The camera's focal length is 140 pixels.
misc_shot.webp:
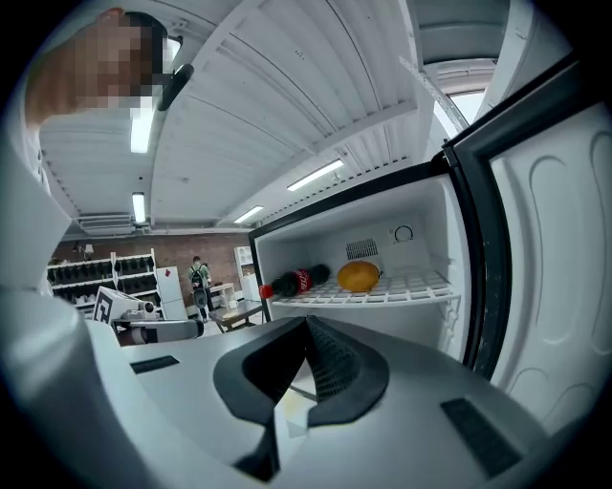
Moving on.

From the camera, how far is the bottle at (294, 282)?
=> around 1.1 ft
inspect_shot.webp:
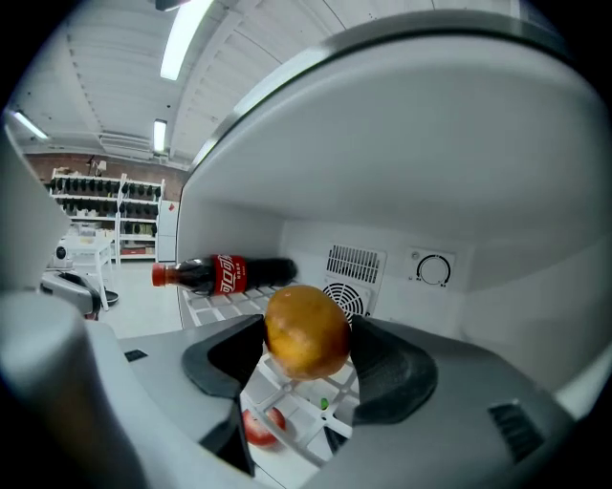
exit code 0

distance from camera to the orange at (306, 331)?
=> around 0.3 ft
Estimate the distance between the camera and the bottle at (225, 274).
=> around 0.6 ft
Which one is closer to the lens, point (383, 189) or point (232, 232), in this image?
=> point (383, 189)
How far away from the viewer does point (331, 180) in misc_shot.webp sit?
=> around 11.3 ft
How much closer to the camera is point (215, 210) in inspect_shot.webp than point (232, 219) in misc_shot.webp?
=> 12.5 ft
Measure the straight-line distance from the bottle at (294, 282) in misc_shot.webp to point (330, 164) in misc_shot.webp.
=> around 7.8 ft
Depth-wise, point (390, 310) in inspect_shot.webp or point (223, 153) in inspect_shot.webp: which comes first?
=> point (223, 153) in inspect_shot.webp
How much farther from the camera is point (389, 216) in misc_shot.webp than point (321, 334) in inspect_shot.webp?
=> 0.8 ft
